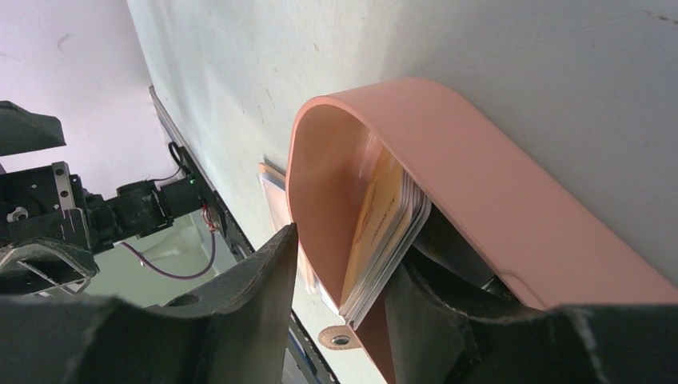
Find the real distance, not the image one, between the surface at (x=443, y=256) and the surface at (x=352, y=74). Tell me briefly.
Estimated: 0.090 m.
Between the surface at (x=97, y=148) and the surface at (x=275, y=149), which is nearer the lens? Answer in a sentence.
The surface at (x=275, y=149) is in front.
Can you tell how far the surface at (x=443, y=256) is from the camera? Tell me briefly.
Estimated at 0.135 m.
